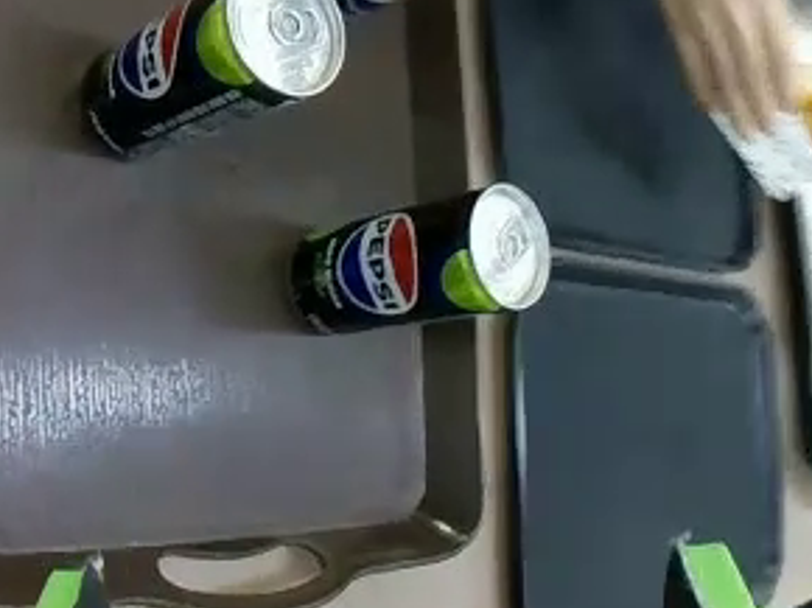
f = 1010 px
Q1. If I poke the brown tray at (183, 416) on its left side, will it slide toward the centre of the photo?
A1. yes

Q2. Would swinging the camera left bring the brown tray at (183, 416) closer to the middle of the image?
A2. yes

